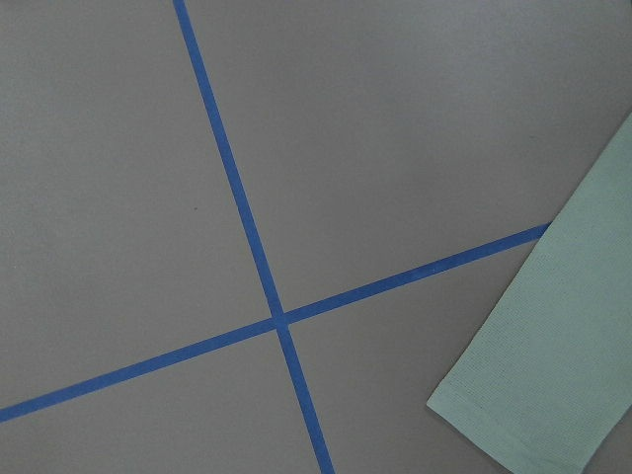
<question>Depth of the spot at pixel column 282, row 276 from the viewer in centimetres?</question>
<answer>The depth is 38.0 centimeters.</answer>
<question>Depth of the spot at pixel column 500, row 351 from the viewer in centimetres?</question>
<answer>The depth is 36.6 centimeters.</answer>
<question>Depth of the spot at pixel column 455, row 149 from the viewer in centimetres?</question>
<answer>The depth is 39.7 centimeters.</answer>
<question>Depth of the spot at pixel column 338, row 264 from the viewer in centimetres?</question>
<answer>The depth is 38.2 centimeters.</answer>
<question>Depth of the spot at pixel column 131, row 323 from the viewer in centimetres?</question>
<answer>The depth is 37.6 centimeters.</answer>
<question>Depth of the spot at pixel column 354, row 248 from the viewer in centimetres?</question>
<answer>The depth is 38.4 centimeters.</answer>
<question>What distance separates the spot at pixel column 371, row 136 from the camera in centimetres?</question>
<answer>I'd say 40.0 centimeters.</answer>
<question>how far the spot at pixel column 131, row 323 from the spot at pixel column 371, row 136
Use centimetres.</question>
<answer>Best guess: 25.6 centimeters.</answer>
